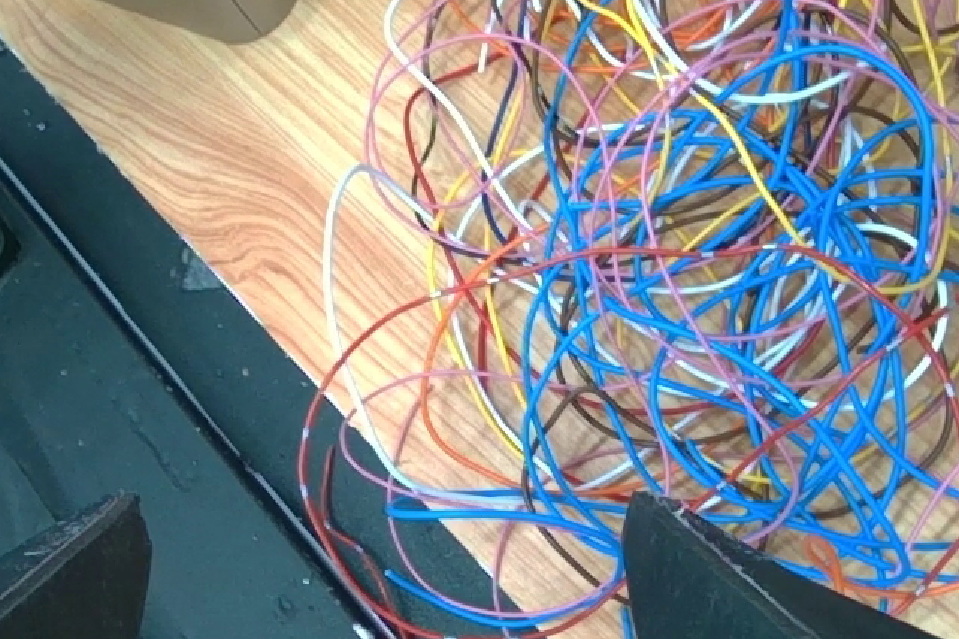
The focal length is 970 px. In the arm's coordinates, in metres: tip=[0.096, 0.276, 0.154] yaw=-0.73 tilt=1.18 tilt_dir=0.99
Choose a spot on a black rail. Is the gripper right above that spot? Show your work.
Black rail: pixel (182, 503)
Going straight down, the gripper lands at: (559, 595)
Error right in the image ≈ -0.126 m
Error up in the image ≈ 0.035 m
Image right, in the arm's axes = (cos(yaw), sin(yaw)) = (cos(-0.73), sin(-0.73)) = (0.745, -0.667)
Image up, in the arm's axes = (-sin(yaw), cos(yaw)) = (0.667, 0.745)
Move = error right × image right + error up × image up = -0.126 × (0.745, -0.667) + 0.035 × (0.667, 0.745) = (-0.071, 0.110) m
New position = tip + move = (0.096, 0.276) + (-0.071, 0.110) = (0.025, 0.386) m
Distance to move = √((-0.071)² + 0.110²) = 0.131 m
Lined up (within 0.02 m)? 0.131 ≥ 0.02, so no
